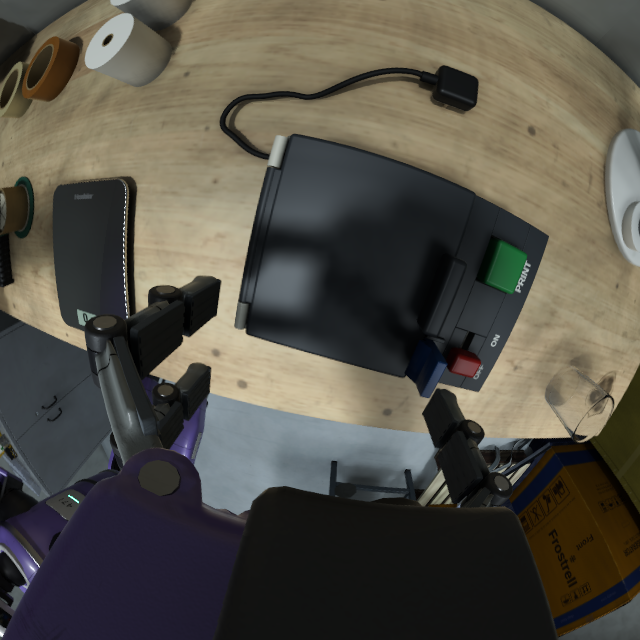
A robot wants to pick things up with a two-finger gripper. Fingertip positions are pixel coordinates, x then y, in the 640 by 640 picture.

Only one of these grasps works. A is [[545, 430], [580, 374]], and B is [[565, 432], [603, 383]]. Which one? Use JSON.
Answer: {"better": "B", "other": "slips"}

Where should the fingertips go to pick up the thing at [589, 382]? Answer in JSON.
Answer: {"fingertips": [[562, 431], [603, 383]]}

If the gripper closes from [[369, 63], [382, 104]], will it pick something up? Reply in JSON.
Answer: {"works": true}

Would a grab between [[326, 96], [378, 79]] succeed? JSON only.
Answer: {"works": false, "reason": "too_narrow"}

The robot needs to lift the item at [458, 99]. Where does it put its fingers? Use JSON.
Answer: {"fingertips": [[342, 76], [347, 103]]}

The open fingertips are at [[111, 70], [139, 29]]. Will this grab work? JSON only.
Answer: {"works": false, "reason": "too_narrow"}

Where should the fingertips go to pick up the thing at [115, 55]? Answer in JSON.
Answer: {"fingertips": [[101, 81], [150, 19]]}

